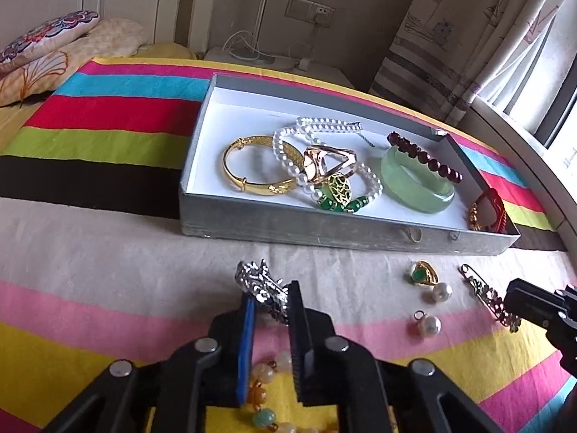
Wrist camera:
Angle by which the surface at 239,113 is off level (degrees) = 4
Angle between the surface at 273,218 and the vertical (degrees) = 0
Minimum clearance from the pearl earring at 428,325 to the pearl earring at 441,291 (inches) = 0.6
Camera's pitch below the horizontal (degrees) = 45
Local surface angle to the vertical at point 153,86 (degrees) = 90
